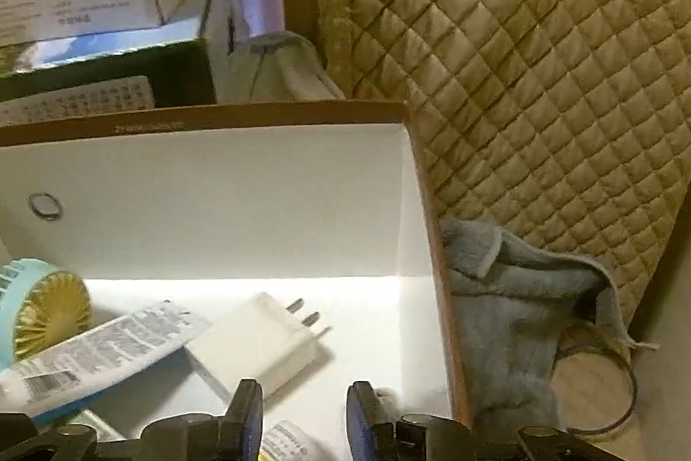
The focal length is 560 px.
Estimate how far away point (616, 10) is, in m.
0.401
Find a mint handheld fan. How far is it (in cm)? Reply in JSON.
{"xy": [37, 308], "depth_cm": 25.1}
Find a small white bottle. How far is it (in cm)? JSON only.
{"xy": [287, 458], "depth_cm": 22.3}
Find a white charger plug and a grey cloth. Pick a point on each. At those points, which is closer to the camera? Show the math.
White charger plug: at (261, 342), depth ≈ 26.5 cm
Grey cloth: at (515, 319), depth ≈ 56.3 cm
Comparison: 26.5 < 56.3
Answer: white charger plug
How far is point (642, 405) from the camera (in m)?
0.699
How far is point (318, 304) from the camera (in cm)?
31.0
